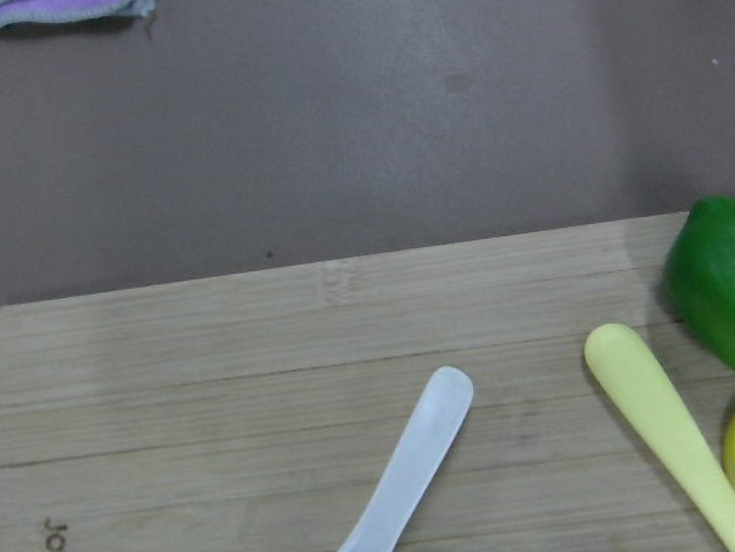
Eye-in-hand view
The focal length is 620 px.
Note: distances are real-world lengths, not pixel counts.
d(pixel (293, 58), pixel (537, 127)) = 113mm
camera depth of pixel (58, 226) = 273mm
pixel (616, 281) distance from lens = 241mm
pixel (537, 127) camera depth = 272mm
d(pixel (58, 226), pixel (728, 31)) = 306mm
